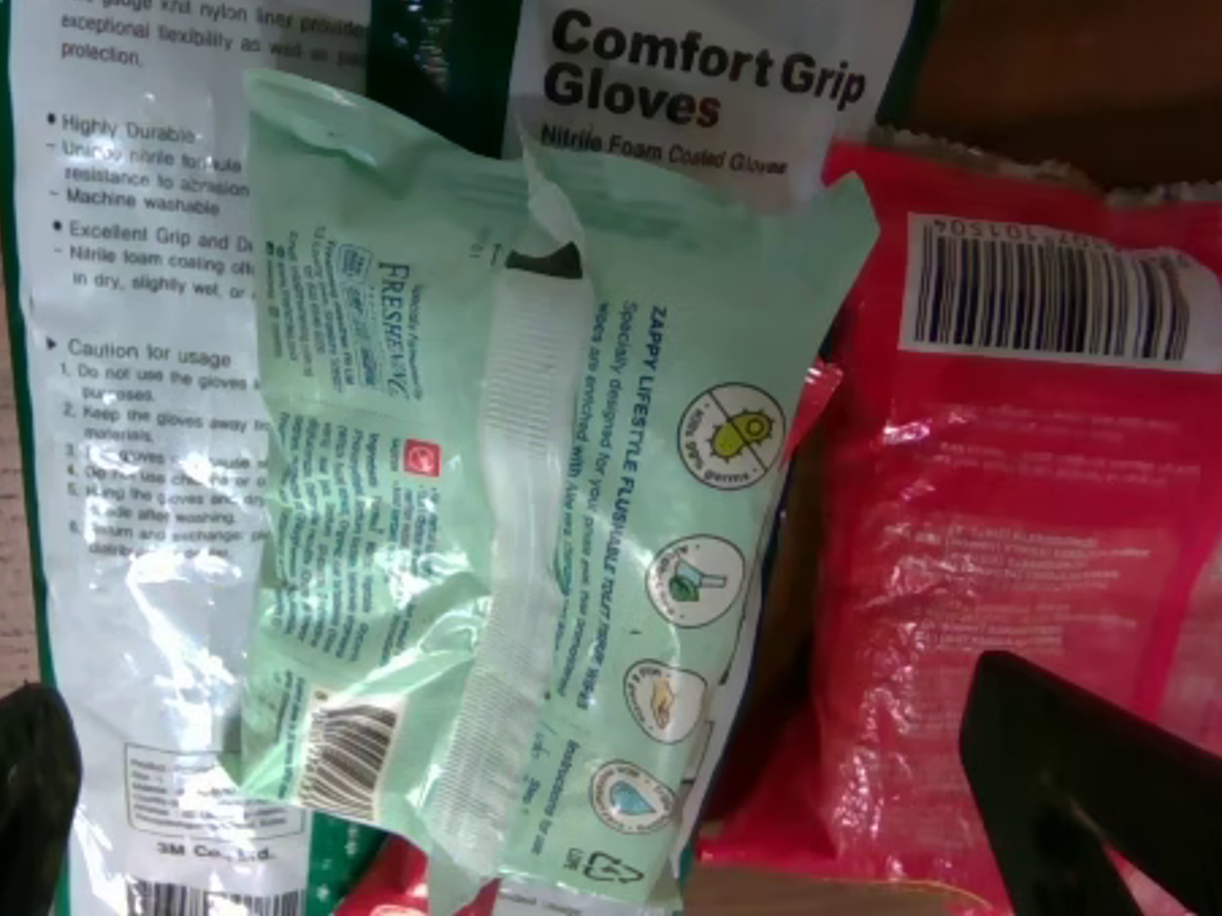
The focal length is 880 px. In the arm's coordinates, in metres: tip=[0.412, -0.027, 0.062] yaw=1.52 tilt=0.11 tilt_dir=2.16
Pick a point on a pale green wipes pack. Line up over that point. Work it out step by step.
Pale green wipes pack: at (508, 483)
Going straight down, the gripper lands at: (479, 592)
Error right in the picture ≈ 0.004 m
Error up in the picture ≈ 0.017 m
Picture right, in the arm's axes = (cos(yaw), sin(yaw)) = (cos(1.52), sin(1.52)) = (0.051, 0.999)
Picture up, in the arm's axes = (-sin(yaw), cos(yaw)) = (-0.999, 0.051)
Move = error right × picture right + error up × picture up = 0.004 × (0.051, 0.999) + 0.017 × (-0.999, 0.051) = (-0.017, 0.005) m
Target = tip + move = (0.412, -0.027) + (-0.017, 0.005) = (0.395, -0.022) m
Distance to move = √((-0.017)² + 0.005²) = 0.018 m
Lined up to begin with (within 0.02 m)? 0.018 < 0.02, so yes
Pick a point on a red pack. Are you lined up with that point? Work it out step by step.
Red pack: at (1074, 456)
Going straight down, the gripper lands at: (479, 592)
Error right in the picture ≈ 0.087 m
Error up in the picture ≈ 0.016 m
Picture right, in the arm's axes = (cos(yaw), sin(yaw)) = (cos(1.52), sin(1.52)) = (0.051, 0.999)
Picture up, in the arm's axes = (-sin(yaw), cos(yaw)) = (-0.999, 0.051)
Move = error right × picture right + error up × picture up = 0.087 × (0.051, 0.999) + 0.016 × (-0.999, 0.051) = (-0.012, 0.088) m
Target = tip + move = (0.412, -0.027) + (-0.012, 0.088) = (0.400, 0.061) m
Distance to move = √((-0.012)² + 0.088²) = 0.089 m
Lined up (within 0.02 m)? 0.089 ≥ 0.02, so no
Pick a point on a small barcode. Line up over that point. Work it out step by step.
Small barcode: at (350, 749)
Going straight down, the gripper lands at: (479, 592)
Error right in the picture ≈ -0.021 m
Error up in the picture ≈ -0.034 m
Picture right, in the arm's axes = (cos(yaw), sin(yaw)) = (cos(1.52), sin(1.52)) = (0.051, 0.999)
Picture up, in the arm's axes = (-sin(yaw), cos(yaw)) = (-0.999, 0.051)
Move = error right × picture right + error up × picture up = -0.021 × (0.051, 0.999) + (-0.034) × (-0.999, 0.051) = (0.033, -0.023) m
Target = tip + move = (0.412, -0.027) + (0.033, -0.023) = (0.445, -0.050) m
Distance to move = √(0.033² + (-0.023)²) = 0.040 m
Lined up to begin with (within 0.02 m)? 0.040 ≥ 0.02, so no
